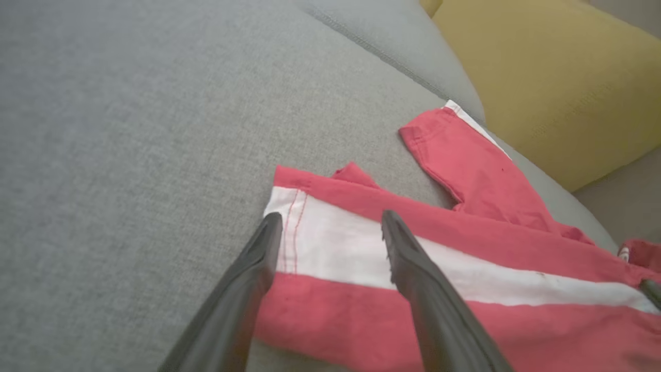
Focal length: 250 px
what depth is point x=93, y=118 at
11.1cm.
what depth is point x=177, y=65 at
15.0cm.
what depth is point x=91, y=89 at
11.7cm.
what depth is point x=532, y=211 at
23.6cm.
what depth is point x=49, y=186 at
9.2cm.
